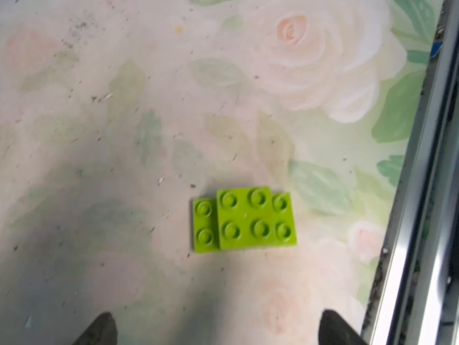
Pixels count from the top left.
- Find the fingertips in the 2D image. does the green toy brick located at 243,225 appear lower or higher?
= higher
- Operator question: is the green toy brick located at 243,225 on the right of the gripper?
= yep
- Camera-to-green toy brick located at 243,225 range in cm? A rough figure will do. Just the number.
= 16
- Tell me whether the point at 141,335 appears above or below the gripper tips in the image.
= below
